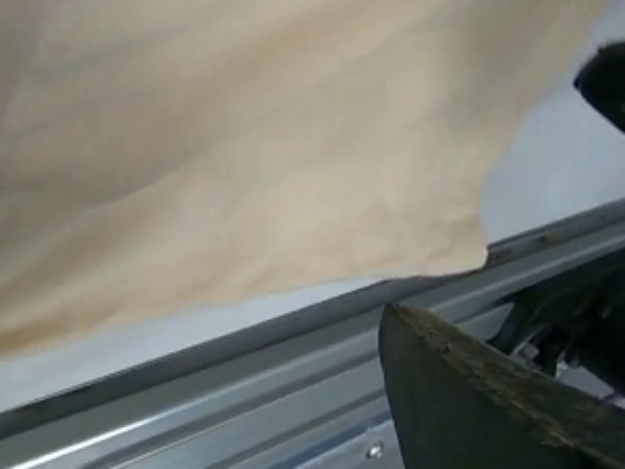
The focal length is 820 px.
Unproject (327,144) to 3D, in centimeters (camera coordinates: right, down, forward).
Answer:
(0.3, -2.2, 19.9)

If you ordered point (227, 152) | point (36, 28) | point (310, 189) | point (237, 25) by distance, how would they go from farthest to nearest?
1. point (310, 189)
2. point (227, 152)
3. point (237, 25)
4. point (36, 28)

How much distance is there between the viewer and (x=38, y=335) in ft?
0.527

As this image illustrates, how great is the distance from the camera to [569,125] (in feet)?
1.005

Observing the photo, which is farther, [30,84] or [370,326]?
[370,326]

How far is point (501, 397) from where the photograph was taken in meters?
0.101

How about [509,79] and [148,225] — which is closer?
[148,225]

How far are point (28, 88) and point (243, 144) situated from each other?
59 mm

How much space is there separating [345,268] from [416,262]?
35mm

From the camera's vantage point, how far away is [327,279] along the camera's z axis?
0.233 m

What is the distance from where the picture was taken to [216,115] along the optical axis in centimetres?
16.2

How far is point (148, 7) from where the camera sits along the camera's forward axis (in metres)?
0.133

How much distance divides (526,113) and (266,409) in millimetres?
127

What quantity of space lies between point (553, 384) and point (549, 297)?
29.9cm

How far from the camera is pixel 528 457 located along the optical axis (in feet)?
0.302

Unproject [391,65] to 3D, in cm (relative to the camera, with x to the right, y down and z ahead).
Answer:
(1.8, -4.0, 19.8)

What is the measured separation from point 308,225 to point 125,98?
8.1 centimetres

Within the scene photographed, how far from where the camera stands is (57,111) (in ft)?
0.431

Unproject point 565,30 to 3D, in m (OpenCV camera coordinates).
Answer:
(0.074, -0.061, 0.253)

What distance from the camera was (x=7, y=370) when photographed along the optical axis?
16.5cm

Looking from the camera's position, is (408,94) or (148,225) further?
(408,94)

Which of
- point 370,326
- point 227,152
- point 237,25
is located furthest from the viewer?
point 370,326
